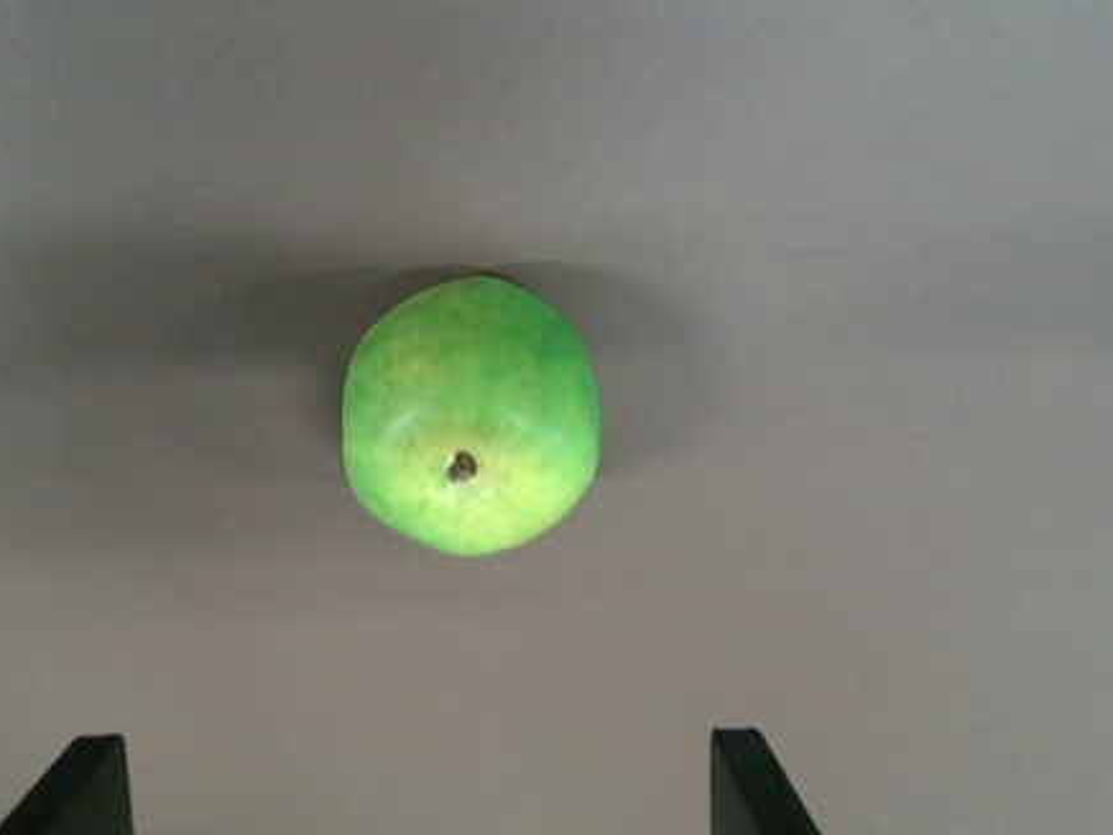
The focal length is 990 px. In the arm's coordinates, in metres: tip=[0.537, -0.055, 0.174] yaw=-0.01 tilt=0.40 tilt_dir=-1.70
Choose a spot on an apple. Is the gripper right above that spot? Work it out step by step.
Apple: at (468, 448)
Spot straight below the gripper: (461, 396)
Gap right in the picture ≈ 0.002 m
Gap up in the picture ≈ -0.014 m
Picture right, in the arm's axes = (cos(yaw), sin(yaw)) = (cos(-0.01), sin(-0.01)) = (1.000, -0.010)
Picture up, in the arm's axes = (-sin(yaw), cos(yaw)) = (0.010, 1.000)
Move = gap right × picture right + gap up × picture up = 0.002 × (1.000, -0.010) + (-0.014) × (0.010, 1.000) = (0.002, -0.014) m
Goal = tip + move = (0.537, -0.055) + (0.002, -0.014) = (0.539, -0.069) m
Distance to move = √(0.002² + (-0.014)²) = 0.014 m
Lined up (within 0.02 m)? 0.014 < 0.02, so yes
